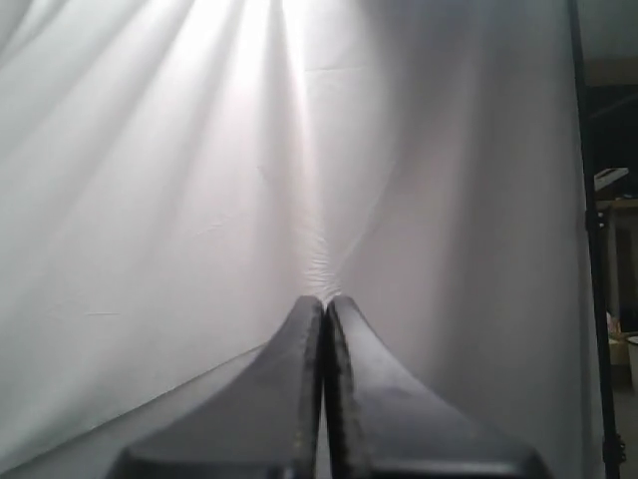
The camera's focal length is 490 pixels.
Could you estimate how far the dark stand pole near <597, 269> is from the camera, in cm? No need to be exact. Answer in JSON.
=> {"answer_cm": 93}
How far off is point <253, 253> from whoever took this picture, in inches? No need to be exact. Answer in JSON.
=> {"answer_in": 36}
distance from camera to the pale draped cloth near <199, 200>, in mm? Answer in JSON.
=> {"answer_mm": 899}
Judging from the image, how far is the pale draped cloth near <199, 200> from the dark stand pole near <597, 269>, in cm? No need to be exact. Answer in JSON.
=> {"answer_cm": 75}
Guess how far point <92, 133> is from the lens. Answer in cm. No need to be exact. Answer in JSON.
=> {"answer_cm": 88}
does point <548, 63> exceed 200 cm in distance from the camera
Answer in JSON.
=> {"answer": false}
